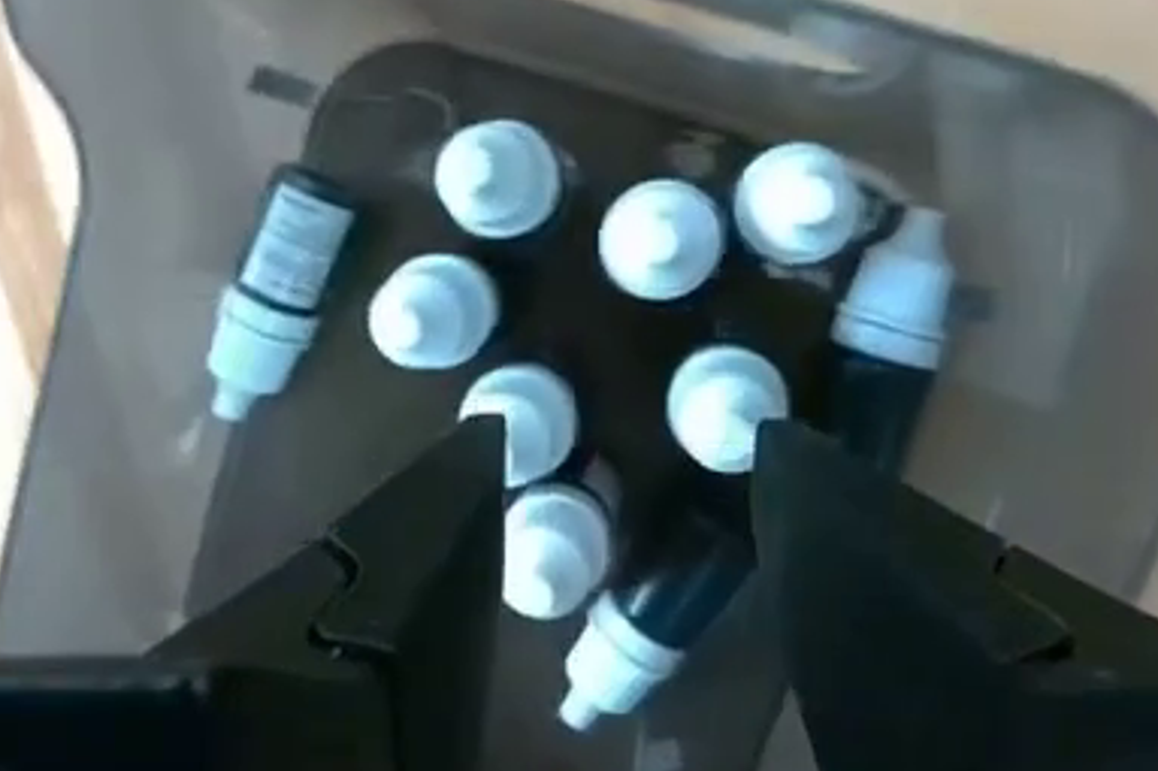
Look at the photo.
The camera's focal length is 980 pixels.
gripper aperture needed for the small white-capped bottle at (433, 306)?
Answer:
1.9 cm
